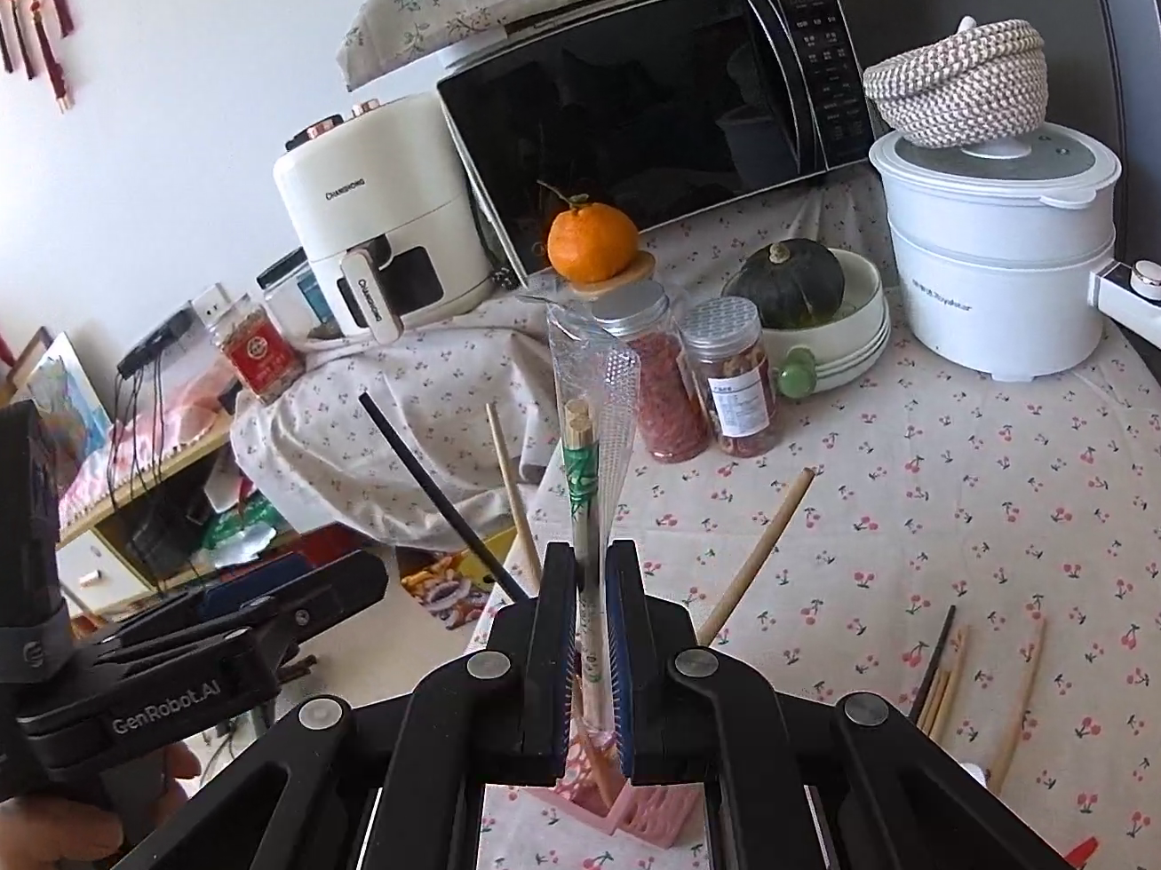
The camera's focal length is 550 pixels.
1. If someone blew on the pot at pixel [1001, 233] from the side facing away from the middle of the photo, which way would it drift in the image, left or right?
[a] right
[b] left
b
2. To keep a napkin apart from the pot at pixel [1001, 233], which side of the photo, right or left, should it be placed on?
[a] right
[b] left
b
